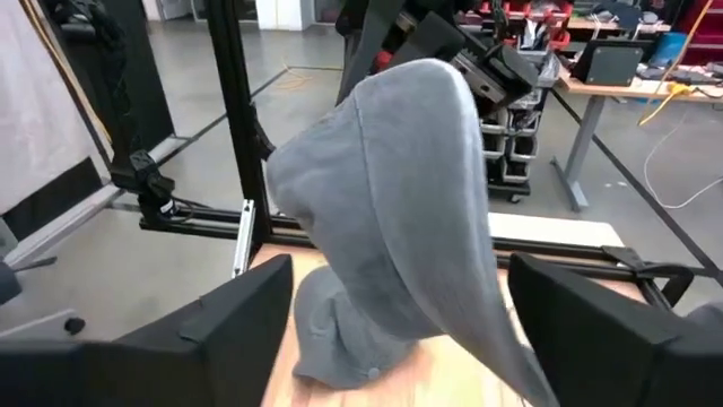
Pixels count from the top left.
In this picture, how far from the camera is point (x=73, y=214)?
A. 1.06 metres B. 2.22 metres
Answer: B.
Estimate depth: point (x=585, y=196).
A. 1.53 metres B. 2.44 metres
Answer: B.
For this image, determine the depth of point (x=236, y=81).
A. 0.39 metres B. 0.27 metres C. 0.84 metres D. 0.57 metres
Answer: D.
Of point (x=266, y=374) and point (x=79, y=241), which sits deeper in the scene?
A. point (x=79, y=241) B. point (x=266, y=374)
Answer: A.
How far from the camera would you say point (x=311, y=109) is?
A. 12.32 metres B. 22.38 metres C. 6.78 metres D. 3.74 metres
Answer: D.
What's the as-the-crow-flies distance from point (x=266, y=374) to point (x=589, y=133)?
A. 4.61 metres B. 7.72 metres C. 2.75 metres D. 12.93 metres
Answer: C.
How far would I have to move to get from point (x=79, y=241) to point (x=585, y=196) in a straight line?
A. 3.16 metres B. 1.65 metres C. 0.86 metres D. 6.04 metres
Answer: A.
